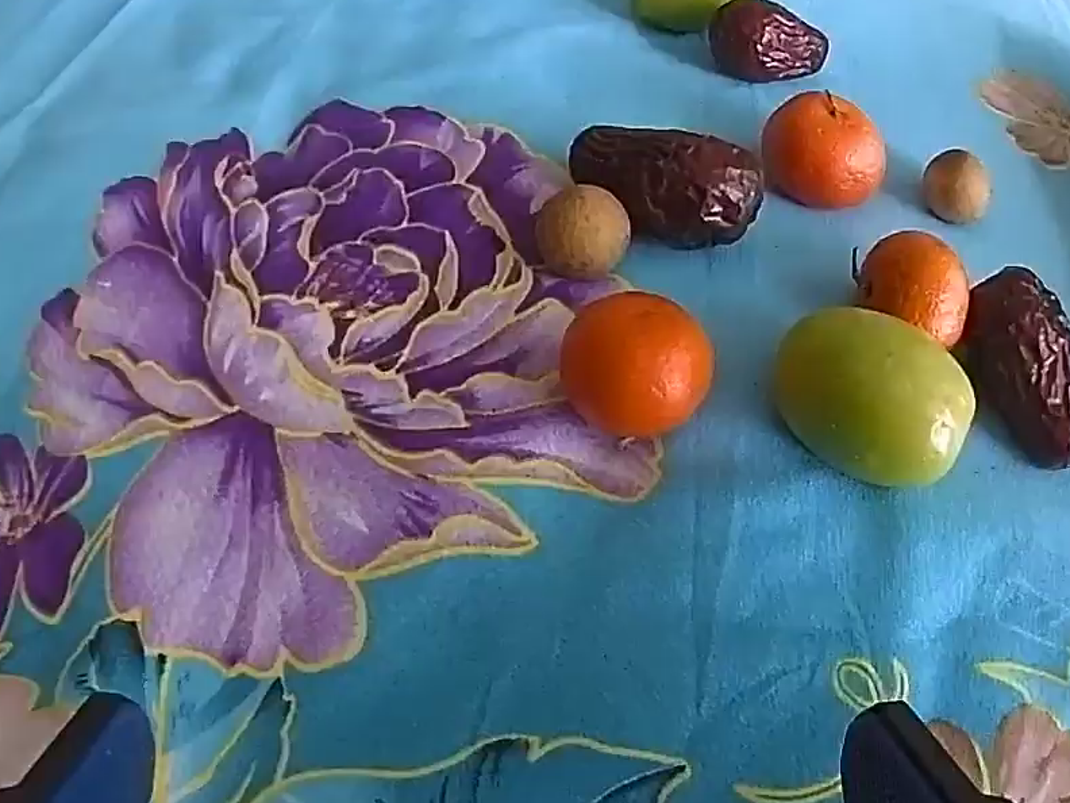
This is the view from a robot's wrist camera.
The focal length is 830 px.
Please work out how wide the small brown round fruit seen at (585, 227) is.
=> 2.5 centimetres.
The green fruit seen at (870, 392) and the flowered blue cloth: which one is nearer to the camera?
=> The green fruit.
